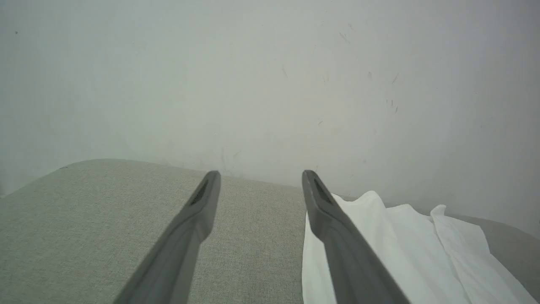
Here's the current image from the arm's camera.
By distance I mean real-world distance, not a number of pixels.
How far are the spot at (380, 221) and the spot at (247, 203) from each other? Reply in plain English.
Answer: A string stretched from the spot at (380, 221) to the spot at (247, 203) would measure 21.7cm.
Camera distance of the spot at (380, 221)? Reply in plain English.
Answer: The spot at (380, 221) has a depth from the camera of 32.6cm.
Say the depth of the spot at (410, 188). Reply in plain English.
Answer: In this image, the depth of the spot at (410, 188) is roughly 60.3cm.
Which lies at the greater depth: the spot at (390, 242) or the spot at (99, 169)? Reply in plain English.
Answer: Out of the spot at (390, 242) and the spot at (99, 169), the one further from the camera is the spot at (99, 169).
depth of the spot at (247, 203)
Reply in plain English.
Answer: The range from the camera to the spot at (247, 203) is 35.1cm.
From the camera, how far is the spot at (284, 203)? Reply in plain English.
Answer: The spot at (284, 203) appears at a camera distance of 36.8cm.
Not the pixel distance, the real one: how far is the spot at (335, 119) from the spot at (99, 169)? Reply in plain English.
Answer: The actual distance between the spot at (335, 119) and the spot at (99, 169) is close to 52.3cm.
